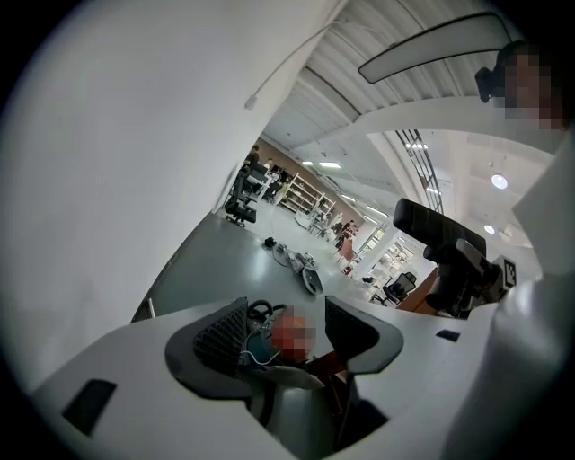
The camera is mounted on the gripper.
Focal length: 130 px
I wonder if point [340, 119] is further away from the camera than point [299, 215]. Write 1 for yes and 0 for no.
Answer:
0
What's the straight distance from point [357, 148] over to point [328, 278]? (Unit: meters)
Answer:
2.92 m
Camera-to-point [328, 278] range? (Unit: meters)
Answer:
2.62 m
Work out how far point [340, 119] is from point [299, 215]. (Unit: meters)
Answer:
3.81 m
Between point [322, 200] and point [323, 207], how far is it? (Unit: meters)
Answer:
0.27 m
